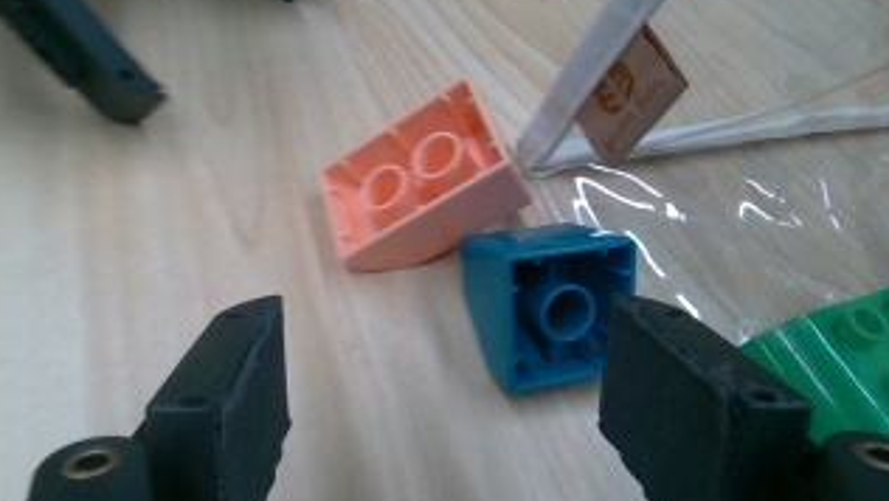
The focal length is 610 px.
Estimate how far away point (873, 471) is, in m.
0.06
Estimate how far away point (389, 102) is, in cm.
20.0
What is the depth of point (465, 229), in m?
0.15
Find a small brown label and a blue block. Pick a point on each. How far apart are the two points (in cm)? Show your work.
Small brown label: at (640, 88), depth ≈ 14.3 cm
Blue block: at (549, 274), depth ≈ 14.0 cm
Gap in the image plane ≈ 4.9 cm
Depth gap = 14.3 - 14.0 = 0.3 cm
Distance = √(gap in the image plane² + depth gap²) = √(4.9² + 0.3²) = 4.9 cm
